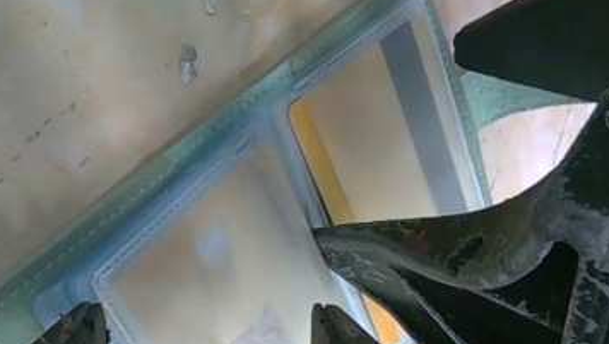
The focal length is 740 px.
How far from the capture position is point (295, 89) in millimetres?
196

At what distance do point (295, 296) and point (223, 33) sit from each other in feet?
0.24

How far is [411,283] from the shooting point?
0.17 metres

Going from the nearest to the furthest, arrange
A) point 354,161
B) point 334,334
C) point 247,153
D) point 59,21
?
1. point 334,334
2. point 59,21
3. point 247,153
4. point 354,161

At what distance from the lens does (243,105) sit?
18.5 centimetres

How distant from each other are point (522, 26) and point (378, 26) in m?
0.04

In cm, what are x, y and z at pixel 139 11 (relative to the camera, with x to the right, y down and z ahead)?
(-3.7, -3.6, 16.4)

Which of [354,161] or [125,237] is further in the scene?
[354,161]

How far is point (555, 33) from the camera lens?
20.6 cm

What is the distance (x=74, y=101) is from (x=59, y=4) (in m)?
0.02

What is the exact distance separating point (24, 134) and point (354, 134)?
0.10 meters

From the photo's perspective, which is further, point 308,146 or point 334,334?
point 308,146

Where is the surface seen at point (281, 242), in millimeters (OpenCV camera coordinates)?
(-7, 19, 196)

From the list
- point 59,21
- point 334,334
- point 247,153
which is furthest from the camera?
point 247,153

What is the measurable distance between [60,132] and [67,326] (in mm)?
48

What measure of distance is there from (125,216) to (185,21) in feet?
0.16

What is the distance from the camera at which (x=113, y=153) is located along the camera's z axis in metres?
0.16

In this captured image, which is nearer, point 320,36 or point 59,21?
point 59,21

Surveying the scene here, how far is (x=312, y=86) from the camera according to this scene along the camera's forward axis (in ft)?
0.66

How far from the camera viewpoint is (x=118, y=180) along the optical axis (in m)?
0.16

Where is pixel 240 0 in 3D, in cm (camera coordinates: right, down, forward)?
(-1.6, -4.2, 18.4)

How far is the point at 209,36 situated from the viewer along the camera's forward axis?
0.18 meters

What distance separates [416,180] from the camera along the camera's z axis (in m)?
0.23
